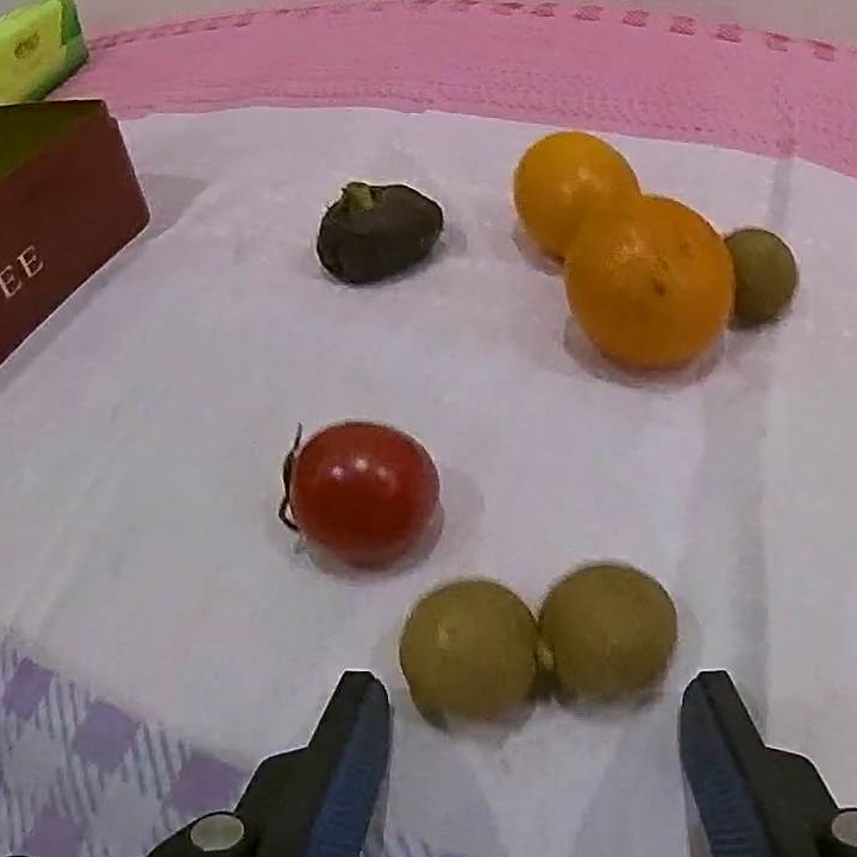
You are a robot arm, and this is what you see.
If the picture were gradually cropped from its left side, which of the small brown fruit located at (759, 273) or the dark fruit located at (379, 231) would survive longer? the small brown fruit
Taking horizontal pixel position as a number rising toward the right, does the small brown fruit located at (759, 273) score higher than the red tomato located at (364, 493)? yes
